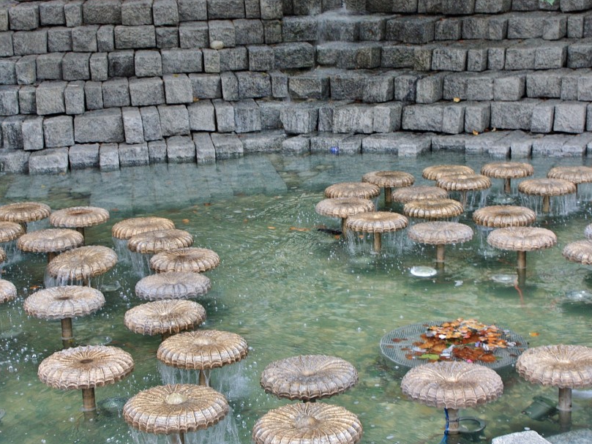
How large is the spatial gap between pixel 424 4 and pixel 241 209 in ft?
18.5

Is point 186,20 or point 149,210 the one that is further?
point 186,20

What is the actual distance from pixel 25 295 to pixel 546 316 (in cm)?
454

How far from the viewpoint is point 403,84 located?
42.5 ft

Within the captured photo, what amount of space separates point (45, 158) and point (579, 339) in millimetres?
7939

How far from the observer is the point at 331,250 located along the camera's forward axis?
28.4ft

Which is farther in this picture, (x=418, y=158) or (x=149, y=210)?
(x=418, y=158)

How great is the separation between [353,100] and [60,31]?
457 centimetres

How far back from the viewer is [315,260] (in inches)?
331

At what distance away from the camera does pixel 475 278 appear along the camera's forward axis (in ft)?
25.7

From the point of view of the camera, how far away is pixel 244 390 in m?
6.03

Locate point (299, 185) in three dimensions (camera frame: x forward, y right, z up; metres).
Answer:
(10.96, 0.05, 0.46)

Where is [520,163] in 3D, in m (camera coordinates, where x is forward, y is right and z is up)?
(10.04, 2.60, 0.68)

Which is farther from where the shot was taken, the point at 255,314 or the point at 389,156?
the point at 389,156

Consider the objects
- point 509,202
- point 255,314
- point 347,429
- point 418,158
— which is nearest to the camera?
point 347,429

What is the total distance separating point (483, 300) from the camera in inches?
289

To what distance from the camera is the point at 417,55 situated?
13.2 meters

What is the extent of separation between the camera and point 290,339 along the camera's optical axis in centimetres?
678

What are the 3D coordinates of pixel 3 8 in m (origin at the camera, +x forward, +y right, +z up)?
(13.26, -4.47, 3.26)

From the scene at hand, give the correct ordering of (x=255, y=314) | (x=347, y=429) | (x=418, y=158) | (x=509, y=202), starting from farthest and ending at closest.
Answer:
(x=418, y=158), (x=509, y=202), (x=255, y=314), (x=347, y=429)

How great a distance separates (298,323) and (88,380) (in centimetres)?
206

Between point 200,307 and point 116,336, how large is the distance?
816 mm

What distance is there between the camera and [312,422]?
484 centimetres
